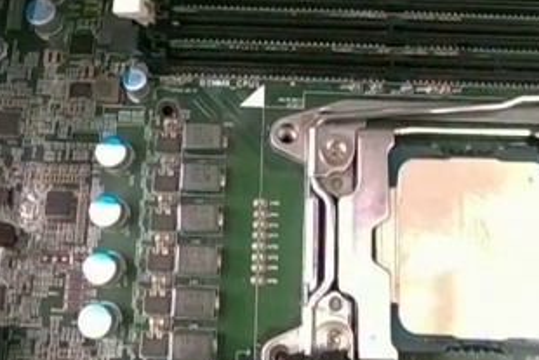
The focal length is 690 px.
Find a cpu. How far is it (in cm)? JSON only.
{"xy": [480, 251], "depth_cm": 16.7}
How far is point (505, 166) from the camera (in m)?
0.17
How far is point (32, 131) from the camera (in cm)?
18.3
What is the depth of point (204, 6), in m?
0.19
